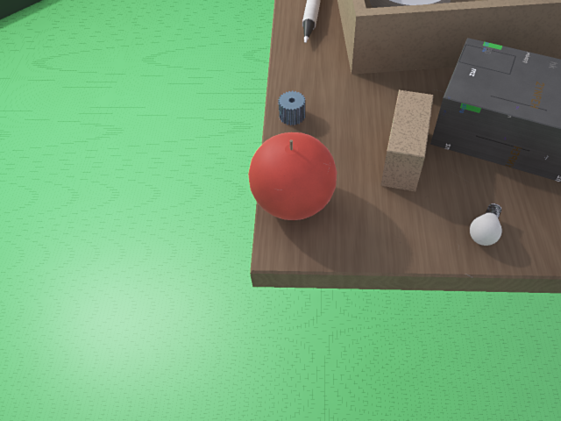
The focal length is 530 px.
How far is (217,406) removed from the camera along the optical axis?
115.0cm

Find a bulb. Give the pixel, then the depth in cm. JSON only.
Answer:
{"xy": [486, 226], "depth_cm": 44.3}

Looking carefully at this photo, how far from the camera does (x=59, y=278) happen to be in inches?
53.17

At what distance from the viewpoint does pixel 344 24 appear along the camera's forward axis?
0.630m

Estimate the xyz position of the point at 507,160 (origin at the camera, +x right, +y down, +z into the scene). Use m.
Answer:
(0.218, -0.047, 0.503)

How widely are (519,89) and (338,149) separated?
174mm

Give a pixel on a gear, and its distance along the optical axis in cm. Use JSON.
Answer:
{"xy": [292, 108], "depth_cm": 53.7}

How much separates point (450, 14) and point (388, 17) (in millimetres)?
64

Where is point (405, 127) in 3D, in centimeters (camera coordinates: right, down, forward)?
(11.3, -7.5, 47.7)

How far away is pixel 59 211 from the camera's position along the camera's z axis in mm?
1472

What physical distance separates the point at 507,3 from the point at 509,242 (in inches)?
9.87

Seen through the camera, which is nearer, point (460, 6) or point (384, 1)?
point (460, 6)

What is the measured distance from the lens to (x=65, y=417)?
45.37 inches

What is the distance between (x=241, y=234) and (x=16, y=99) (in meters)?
0.942

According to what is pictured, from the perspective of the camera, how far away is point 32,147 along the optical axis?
1616 millimetres

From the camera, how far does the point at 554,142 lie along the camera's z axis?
465 millimetres

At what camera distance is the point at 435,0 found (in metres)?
0.623

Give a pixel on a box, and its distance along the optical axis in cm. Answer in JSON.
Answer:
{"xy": [540, 115], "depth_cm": 46.0}

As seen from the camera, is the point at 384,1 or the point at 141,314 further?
the point at 141,314

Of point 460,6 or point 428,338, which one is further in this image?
point 428,338
